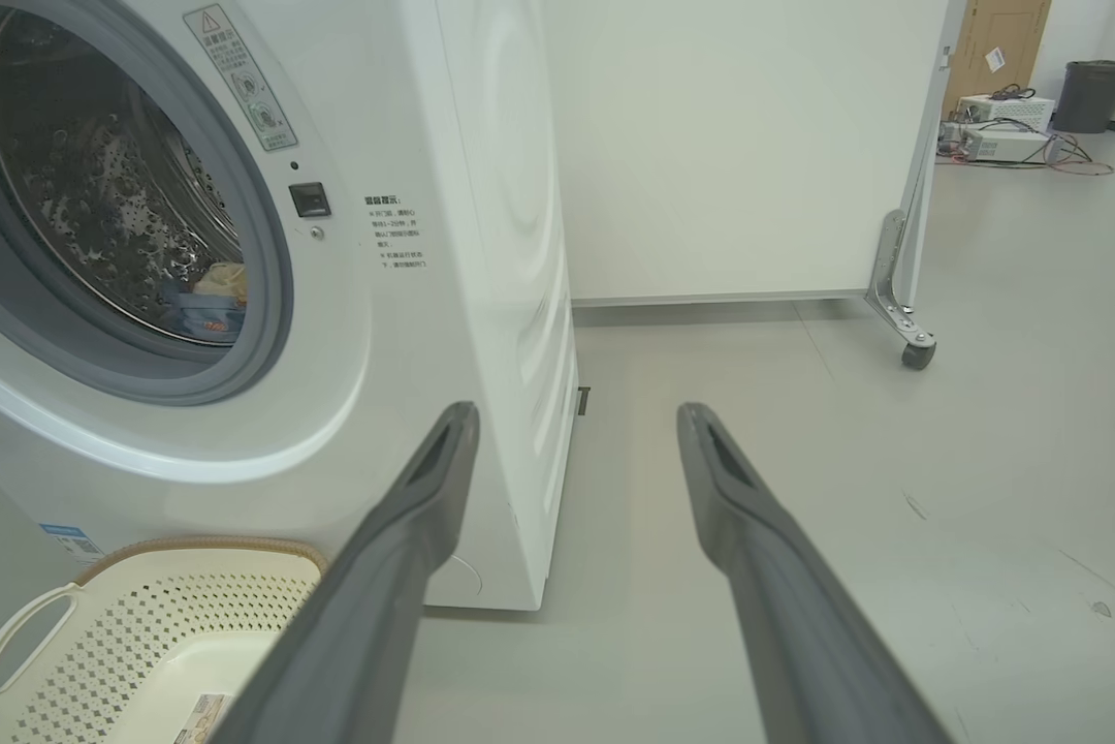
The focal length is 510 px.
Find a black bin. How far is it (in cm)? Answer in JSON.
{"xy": [1092, 79], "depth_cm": 187.4}
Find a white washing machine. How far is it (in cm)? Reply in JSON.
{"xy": [308, 179], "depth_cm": 32.0}
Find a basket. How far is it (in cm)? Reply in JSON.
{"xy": [180, 611], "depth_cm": 56.4}
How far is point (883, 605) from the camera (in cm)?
55.5
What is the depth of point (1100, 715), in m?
0.438
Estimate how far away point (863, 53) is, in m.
0.755
